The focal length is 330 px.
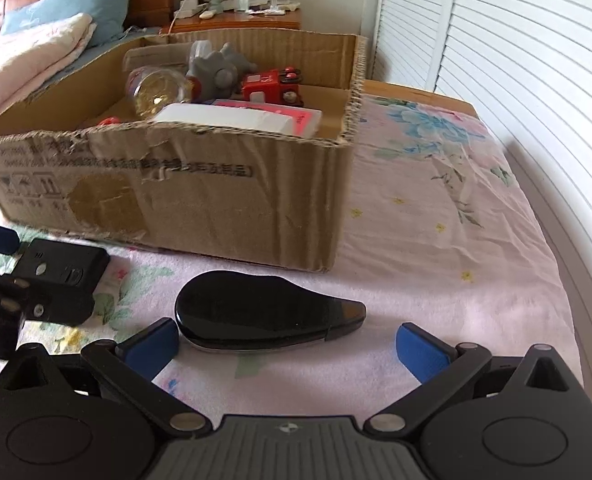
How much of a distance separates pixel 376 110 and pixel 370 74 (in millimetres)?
1220

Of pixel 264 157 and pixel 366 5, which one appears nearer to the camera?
pixel 264 157

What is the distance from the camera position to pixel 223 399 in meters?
0.13

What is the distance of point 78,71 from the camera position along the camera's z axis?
23.6cm

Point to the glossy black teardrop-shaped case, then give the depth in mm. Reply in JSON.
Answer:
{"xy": [264, 308], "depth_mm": 141}

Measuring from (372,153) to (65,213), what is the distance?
0.743 feet

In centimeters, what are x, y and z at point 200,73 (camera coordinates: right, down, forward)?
(-7.6, -13.4, 24.2)

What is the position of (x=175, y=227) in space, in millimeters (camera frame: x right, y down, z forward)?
(-60, -6, 162)

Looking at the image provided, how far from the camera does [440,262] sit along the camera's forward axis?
0.599 ft

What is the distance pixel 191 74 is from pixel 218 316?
0.20 meters

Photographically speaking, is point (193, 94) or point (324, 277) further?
point (193, 94)

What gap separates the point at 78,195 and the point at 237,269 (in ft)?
0.32

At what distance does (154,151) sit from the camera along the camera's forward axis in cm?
13.1

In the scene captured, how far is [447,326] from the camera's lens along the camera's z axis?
6.06 inches

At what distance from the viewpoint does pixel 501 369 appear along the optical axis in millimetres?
75

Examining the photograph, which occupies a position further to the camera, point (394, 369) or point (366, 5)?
point (366, 5)

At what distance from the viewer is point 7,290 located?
87mm

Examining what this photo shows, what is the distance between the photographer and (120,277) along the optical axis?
171 mm
